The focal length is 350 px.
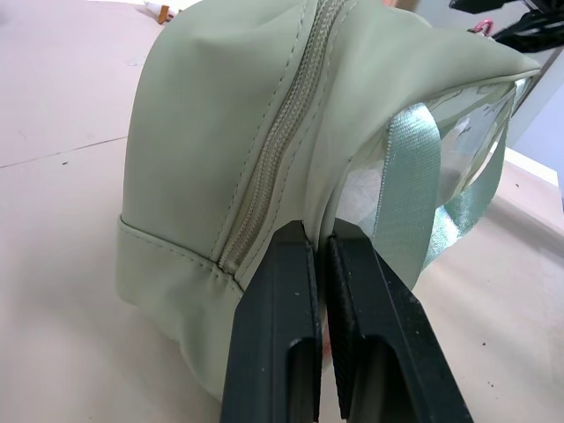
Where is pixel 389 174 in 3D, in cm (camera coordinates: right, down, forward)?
(3.1, -1.1, 10.2)

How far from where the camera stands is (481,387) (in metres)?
0.20

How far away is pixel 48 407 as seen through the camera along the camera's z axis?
0.13 metres

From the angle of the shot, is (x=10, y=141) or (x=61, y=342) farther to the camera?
(x=10, y=141)

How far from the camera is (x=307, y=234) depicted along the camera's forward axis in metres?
0.09

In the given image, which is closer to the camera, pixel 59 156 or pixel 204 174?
pixel 204 174

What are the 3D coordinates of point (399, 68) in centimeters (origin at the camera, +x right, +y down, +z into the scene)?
(3.3, -4.0, 9.7)

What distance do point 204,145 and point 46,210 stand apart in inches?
5.79

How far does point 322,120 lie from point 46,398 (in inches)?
5.76

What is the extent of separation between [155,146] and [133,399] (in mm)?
103

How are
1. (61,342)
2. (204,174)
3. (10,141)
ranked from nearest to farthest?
(204,174) < (61,342) < (10,141)

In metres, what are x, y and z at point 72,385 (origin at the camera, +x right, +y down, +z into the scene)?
(-0.085, 0.071, 0.139)

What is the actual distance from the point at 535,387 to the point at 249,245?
223 millimetres

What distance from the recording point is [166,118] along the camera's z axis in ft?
0.40

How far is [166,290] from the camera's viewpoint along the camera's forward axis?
13.8 centimetres

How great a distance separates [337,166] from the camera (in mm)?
86

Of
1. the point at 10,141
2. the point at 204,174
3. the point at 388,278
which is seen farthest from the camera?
the point at 10,141

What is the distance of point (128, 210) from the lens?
0.443ft

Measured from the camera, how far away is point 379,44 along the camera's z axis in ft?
0.33

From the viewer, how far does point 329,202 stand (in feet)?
0.28

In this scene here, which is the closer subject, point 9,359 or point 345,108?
point 345,108

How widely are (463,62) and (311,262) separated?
0.08m
